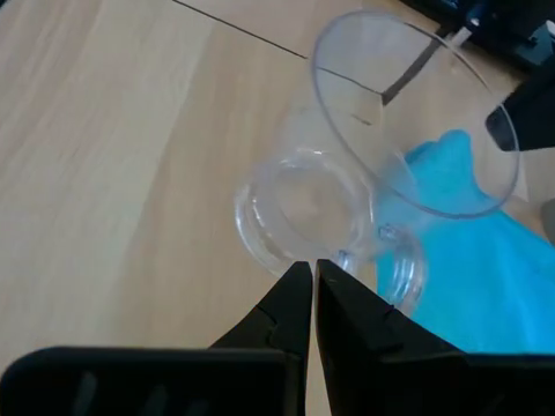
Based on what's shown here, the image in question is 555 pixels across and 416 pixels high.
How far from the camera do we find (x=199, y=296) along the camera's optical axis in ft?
0.48

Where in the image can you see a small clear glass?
[367,173]

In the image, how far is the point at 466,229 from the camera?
26.0cm

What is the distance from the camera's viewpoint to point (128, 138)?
0.541 feet

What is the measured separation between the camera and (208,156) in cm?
17.6

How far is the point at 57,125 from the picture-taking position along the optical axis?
15.5cm

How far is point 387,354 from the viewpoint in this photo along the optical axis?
2.22 inches

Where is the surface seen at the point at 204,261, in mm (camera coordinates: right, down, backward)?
(-30, 22, -153)

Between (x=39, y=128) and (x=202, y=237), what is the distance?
8.0cm

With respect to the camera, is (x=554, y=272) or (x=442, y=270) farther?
(x=554, y=272)

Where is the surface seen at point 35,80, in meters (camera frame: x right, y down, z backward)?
(-0.105, -0.055, -0.160)

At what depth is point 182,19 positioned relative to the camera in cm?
21.1

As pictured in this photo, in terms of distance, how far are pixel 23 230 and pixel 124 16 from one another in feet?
0.41

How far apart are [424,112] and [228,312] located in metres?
0.25

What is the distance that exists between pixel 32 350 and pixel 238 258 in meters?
0.08

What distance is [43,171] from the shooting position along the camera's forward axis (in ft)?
0.47

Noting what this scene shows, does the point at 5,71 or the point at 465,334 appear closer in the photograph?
the point at 5,71

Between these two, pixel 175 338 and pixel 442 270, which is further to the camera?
pixel 442 270
